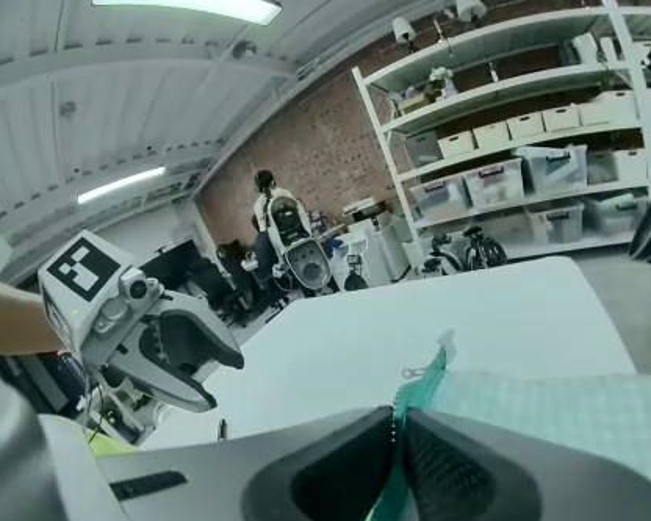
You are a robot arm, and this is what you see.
(1) need distance the spot at x=330, y=191 to the spot at x=557, y=232
I need it in m.
Solution: 2.56m
(2) For this image, determine the depth of the spot at x=385, y=174. I need it in m.
Solution: 2.58m
(3) For the spot at x=557, y=232 and the spot at x=255, y=327, which is farther from the camera?
Solution: The spot at x=255, y=327
(4) I want to know how far the spot at x=564, y=150 is from the camera. I need it in m.
Solution: 0.98m
(5) What's the distance between the spot at x=564, y=150 and the spot at x=385, y=174? I need it in m.
Solution: 1.80m
(6) If I drew a straight line from the spot at x=215, y=257 to the spot at x=255, y=327, how long would it be? I need it in m.
Solution: 2.89m
(7) What is the distance between the camera and the spot at x=330, y=191? I need it in m.
Solution: 3.10m
(8) Find the distance between the spot at x=215, y=257 and the camera. I need it in m.
Solution: 5.57m
